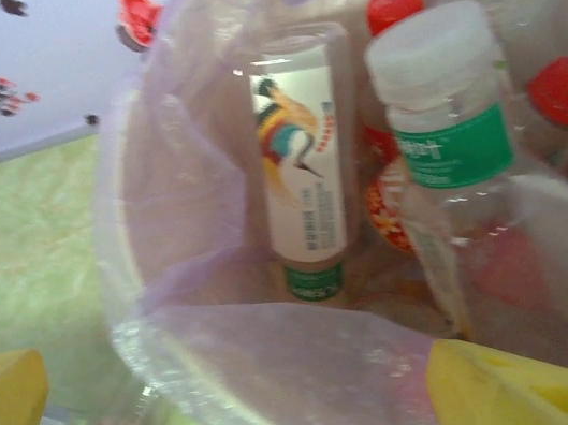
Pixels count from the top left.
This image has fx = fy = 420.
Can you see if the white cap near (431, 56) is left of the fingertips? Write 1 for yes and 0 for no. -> 0
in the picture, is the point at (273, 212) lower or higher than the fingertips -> higher
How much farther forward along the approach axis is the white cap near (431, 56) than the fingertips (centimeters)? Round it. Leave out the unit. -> 7
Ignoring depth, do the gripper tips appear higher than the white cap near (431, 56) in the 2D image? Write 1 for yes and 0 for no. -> 0
